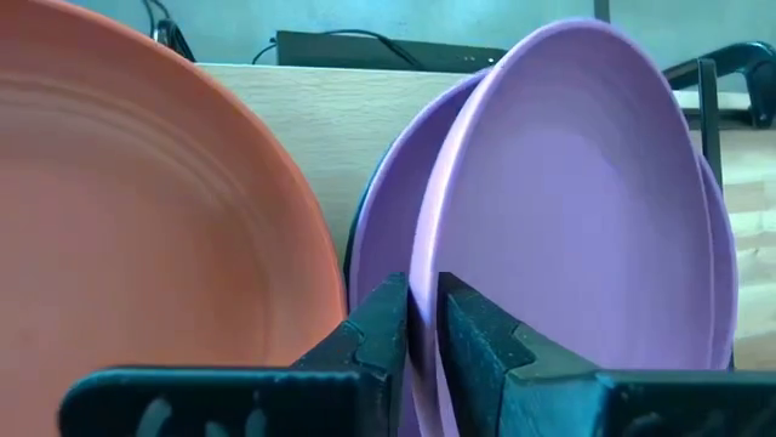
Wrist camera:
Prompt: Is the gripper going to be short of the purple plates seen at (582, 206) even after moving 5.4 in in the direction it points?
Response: No

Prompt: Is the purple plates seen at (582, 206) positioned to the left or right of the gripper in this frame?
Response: right

